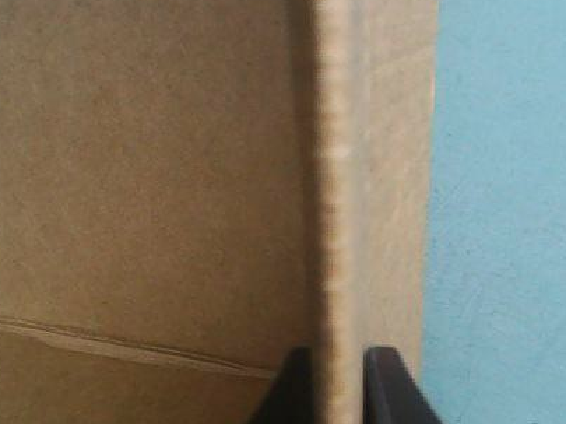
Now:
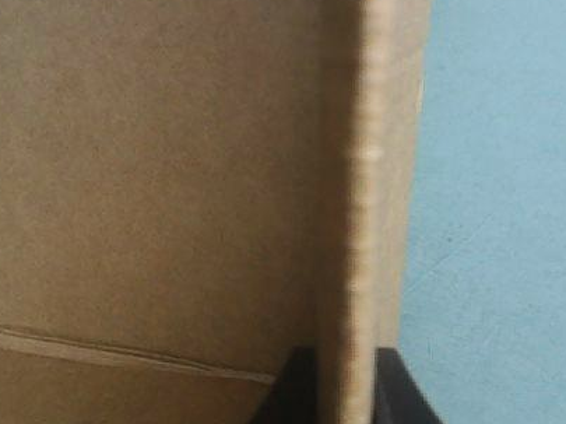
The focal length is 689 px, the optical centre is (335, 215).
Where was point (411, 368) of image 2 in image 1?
[394, 336]
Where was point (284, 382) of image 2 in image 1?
on the gripper
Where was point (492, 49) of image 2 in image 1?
[458, 8]
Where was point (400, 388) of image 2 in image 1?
on the gripper
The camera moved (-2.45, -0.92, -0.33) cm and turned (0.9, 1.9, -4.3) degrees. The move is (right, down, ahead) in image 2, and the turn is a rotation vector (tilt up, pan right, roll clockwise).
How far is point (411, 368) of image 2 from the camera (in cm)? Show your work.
Same point in image 1: (394, 336)
Lens distortion: small
With the camera's turn undone = (394, 336) rotated by (-0.9, -1.9, 4.3) degrees = (362, 350)
Parallax in x = 362 − 411 = -49 px
Pixels from centre = 362 − 335 = 27 px
Depth = (focal length × move right − pixels from centre × move ahead) / parallax = (689 × (-2.45) − 27 × (-0.33)) / (-49) = (-1688.05 − (-8.91)) / (-49) = -1679.14 / (-49) = 34.3 cm
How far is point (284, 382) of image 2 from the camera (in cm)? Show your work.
Same point in image 1: it moves with the camera, so can't triangulate
Depth ≈ 10.3 cm
